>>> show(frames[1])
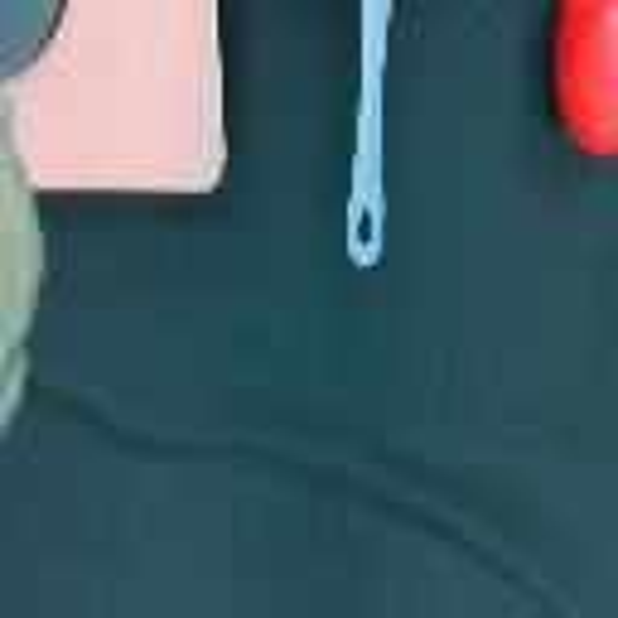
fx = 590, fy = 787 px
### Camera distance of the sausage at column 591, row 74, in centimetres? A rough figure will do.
27 centimeters

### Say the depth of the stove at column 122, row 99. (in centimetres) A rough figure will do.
27 centimeters

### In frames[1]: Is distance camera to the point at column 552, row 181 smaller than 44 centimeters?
yes

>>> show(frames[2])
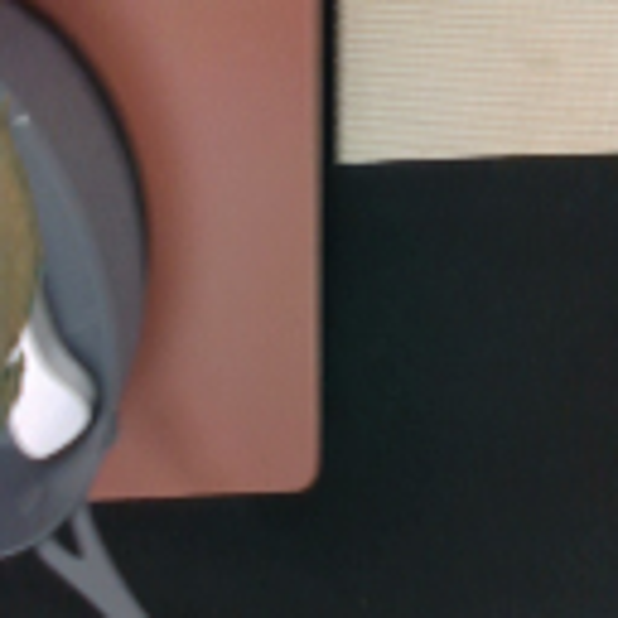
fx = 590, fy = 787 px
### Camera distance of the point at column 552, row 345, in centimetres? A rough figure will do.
25 centimeters

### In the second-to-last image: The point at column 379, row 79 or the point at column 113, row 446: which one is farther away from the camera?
the point at column 113, row 446

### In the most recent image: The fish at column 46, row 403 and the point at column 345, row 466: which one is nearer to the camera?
the fish at column 46, row 403

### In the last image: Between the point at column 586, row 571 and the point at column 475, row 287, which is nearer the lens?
the point at column 475, row 287

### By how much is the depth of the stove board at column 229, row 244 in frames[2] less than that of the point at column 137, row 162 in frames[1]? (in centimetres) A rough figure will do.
7 centimeters

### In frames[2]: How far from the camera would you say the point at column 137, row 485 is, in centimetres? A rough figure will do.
24 centimeters

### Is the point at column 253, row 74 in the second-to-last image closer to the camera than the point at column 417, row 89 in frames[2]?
no

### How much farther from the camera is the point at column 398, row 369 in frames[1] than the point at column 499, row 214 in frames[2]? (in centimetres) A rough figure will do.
11 centimeters

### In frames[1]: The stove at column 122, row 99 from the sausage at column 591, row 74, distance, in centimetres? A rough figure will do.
21 centimeters

